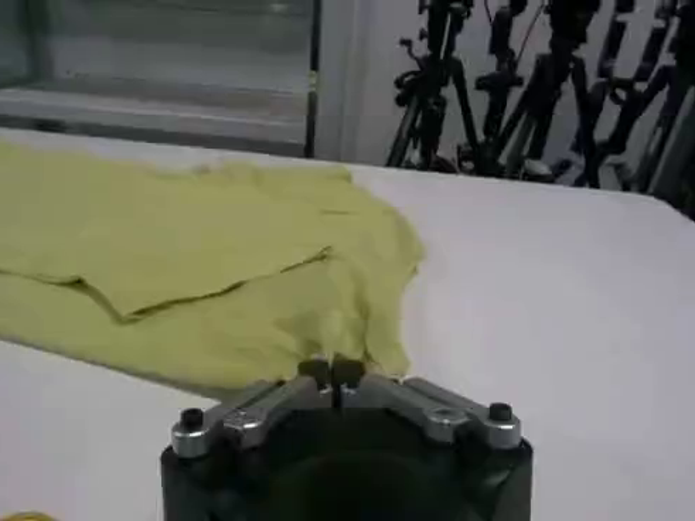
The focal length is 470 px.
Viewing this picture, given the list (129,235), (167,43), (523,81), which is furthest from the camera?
(167,43)

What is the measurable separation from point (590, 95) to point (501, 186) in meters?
0.771

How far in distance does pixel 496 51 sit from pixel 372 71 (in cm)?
47.4

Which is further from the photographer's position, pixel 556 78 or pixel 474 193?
pixel 556 78

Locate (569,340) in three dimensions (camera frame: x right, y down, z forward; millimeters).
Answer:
(140, 50, 302)

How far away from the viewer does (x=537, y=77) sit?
1099mm

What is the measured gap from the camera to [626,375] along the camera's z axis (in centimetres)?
27.6

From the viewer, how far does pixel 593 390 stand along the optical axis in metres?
0.262

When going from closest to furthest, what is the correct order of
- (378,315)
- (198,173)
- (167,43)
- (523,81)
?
(378,315), (198,173), (523,81), (167,43)

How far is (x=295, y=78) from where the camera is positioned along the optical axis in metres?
1.334

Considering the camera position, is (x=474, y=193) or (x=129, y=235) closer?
(x=129, y=235)

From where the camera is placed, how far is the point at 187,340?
268 mm

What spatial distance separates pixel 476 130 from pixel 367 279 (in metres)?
0.969

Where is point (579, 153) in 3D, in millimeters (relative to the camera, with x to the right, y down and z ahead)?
(594, -273, 1239)

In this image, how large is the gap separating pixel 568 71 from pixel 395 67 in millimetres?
509

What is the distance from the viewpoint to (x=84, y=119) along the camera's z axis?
3.500ft

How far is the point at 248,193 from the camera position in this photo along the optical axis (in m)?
0.476

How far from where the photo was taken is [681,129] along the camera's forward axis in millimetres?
1094

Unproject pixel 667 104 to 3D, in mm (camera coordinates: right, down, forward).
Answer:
(706, -345, 1077)

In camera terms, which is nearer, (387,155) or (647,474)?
(647,474)

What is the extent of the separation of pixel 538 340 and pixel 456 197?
252 millimetres

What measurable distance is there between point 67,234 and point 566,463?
37.7 centimetres

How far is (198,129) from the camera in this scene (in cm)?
104.2
